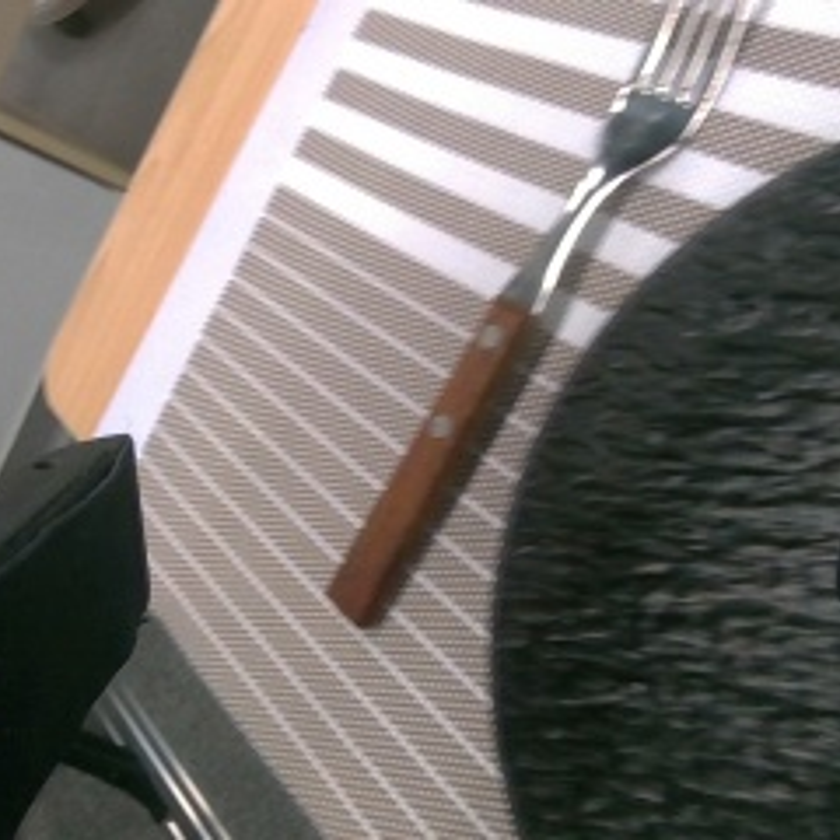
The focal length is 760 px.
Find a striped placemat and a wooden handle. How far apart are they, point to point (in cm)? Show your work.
Striped placemat: at (432, 173), depth: about 23.6 cm
Wooden handle: at (379, 558), depth: about 20.9 cm
Difference in the image plane: about 11.6 cm
Depth difference = 23.6 - 20.9 = 2.7 cm
Total distance = sqrt(difference in the image plane^2 + depth difference^2) = sqrt(11.6^2 + 2.7^2) = 11.9 cm
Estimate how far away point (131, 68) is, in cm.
153.1
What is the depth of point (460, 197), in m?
0.23
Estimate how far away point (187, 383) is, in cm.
28.4
